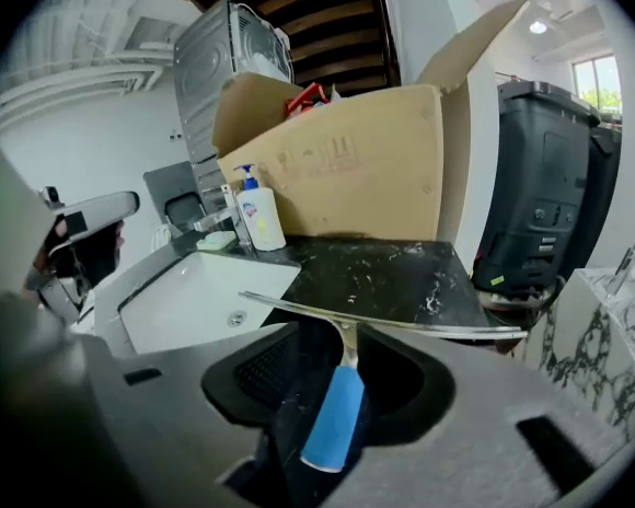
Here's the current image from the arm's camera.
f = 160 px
Can you tell how far point [308, 256] is from the camera in cm? Digits only.
34.0
Distance of point [308, 256] relative to point [310, 255] in cm? Digits only.
0.6
From the camera, how far is point [281, 280] in cm? Digits only.
29.9
Can you tell if point [335, 239] is closer to the camera than point [331, 264]?
no
